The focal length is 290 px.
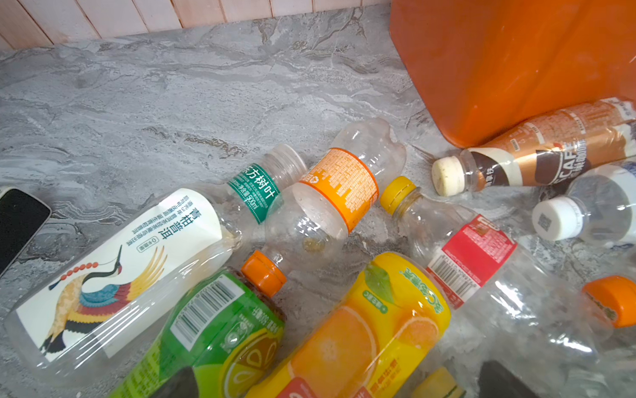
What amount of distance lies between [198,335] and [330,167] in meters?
0.13

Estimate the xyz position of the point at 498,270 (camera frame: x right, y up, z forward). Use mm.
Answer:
(110, -41, 165)

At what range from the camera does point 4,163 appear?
327 mm

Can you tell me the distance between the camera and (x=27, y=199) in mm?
268

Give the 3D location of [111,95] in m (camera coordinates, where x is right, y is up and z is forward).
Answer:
(-0.246, 0.115, 0.372)

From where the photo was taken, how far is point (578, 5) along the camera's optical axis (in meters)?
0.17

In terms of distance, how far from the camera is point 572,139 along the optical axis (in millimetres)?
215

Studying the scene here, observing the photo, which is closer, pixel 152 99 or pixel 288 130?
pixel 288 130

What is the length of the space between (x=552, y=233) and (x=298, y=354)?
20.3cm

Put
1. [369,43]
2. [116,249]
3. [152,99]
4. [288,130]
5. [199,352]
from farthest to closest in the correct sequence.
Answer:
[369,43] > [152,99] > [288,130] > [116,249] > [199,352]

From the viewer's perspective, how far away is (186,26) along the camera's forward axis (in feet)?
1.53

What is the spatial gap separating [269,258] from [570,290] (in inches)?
7.46

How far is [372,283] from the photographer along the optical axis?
170 mm

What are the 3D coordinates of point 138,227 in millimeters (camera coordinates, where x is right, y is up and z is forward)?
(-117, -18, 196)

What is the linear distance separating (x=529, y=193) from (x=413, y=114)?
13.8cm

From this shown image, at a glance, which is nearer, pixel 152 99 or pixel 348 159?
pixel 348 159

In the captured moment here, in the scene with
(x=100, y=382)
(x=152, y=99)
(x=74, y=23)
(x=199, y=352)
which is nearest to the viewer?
(x=199, y=352)

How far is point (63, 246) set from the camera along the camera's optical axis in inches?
10.62

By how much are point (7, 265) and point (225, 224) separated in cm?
20.7

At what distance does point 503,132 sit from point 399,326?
0.692 ft

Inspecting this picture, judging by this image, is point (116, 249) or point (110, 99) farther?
point (110, 99)

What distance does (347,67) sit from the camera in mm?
367

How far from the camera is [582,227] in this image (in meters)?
0.20
